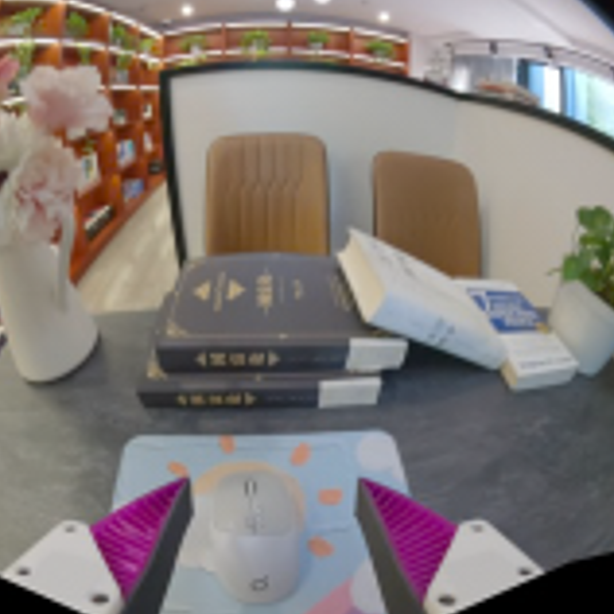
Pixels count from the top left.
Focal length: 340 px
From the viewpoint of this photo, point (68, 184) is 22.7 centimeters away.
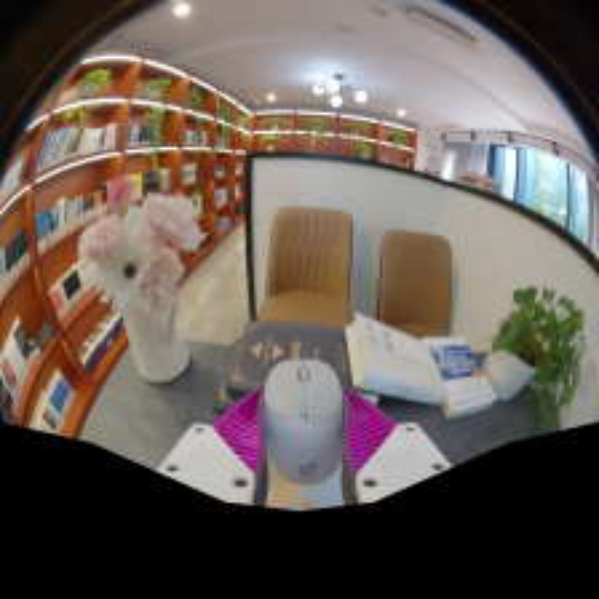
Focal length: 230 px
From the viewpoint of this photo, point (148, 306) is 24.9 centimeters away.
